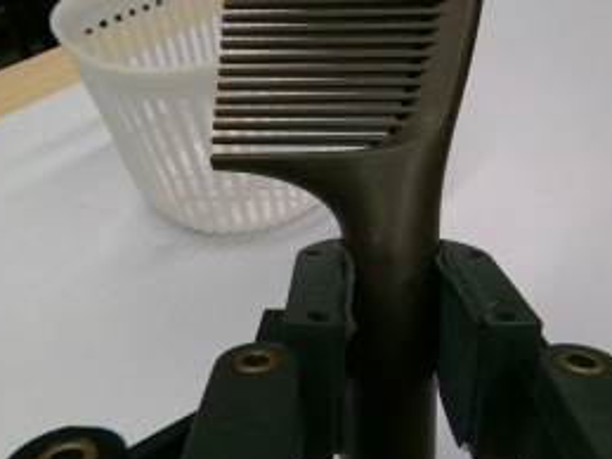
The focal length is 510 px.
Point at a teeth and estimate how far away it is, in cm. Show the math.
Pixel: (324, 60)
Edge pixels: (220, 75), (421, 75)
Span in pixels = 421 − 220 = 201 px
True span ≈ 3.6 cm
Distance from the camera = focal length × true span ÷ span in pixels = 510 × 3.6 ÷ 201 = 9.1 cm
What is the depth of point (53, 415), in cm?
19.4
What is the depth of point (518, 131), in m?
0.306
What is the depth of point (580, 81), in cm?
33.9
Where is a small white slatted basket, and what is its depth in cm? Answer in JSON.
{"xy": [140, 43], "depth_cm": 23.4}
